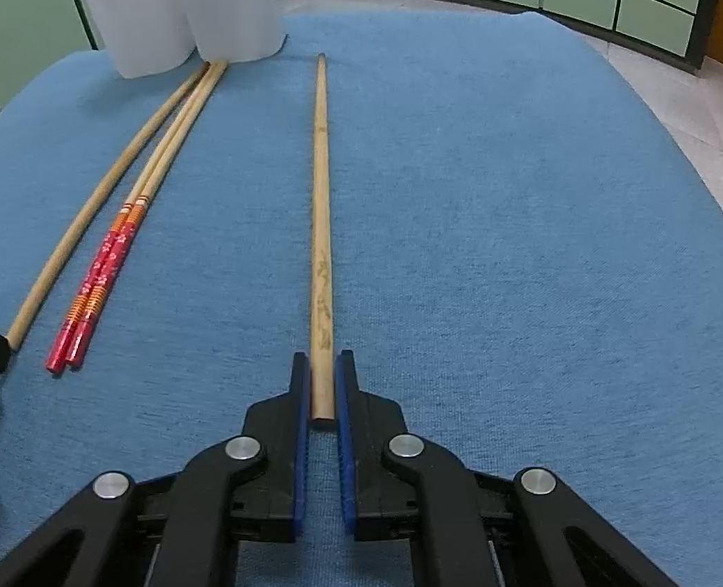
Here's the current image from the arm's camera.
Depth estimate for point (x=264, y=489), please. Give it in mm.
71 millimetres
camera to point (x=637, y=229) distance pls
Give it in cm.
16 centimetres
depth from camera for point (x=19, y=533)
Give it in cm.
9 centimetres
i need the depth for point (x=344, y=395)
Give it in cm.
11 centimetres
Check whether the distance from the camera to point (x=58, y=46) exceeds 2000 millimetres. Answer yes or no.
no
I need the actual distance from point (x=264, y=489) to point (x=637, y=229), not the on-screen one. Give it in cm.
18 centimetres
